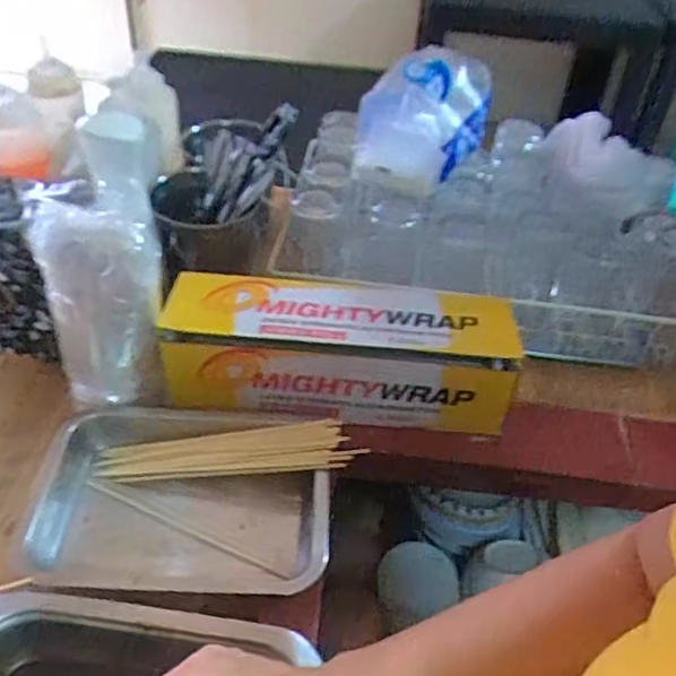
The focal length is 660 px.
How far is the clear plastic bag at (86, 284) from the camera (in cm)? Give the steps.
Edges: (98, 187), (152, 394)
True size ≈ 20.1 cm
Size in the image = √((152 - 98)² + (394 - 187)²) = 214 px
Depth = focal length · true size / size in the image = 660 · 20.1 / 214 = 62.0 cm
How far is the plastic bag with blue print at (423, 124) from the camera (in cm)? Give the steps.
Edges: (430, 45), (430, 186)
True size ≈ 17.1 cm
Size in the image = 186 - 45 = 141 px
Depth = focal length · true size / size in the image = 660 · 17.1 / 141 = 80.0 cm
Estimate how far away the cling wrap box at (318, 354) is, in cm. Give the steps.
Edges: (158, 335), (519, 368)
True size ≈ 38.9 cm
Size in the image = √((519 - 158)² + (368 - 335)²) = 363 px
Depth = focal length · true size / size in the image = 660 · 38.9 / 363 = 70.7 cm
